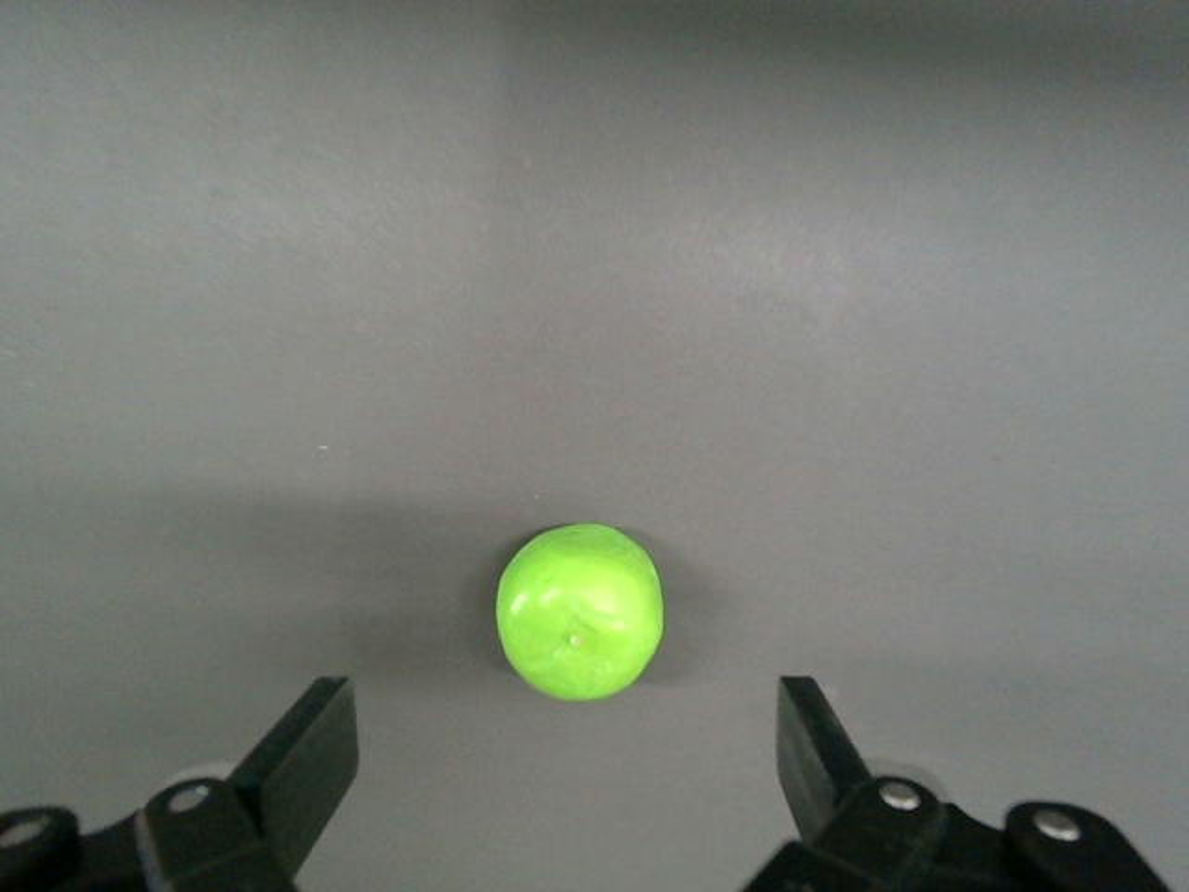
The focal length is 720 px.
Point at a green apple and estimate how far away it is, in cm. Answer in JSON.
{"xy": [580, 612], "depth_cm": 30.3}
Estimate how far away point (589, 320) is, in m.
0.355
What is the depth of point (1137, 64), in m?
0.339
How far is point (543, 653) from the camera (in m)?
0.306
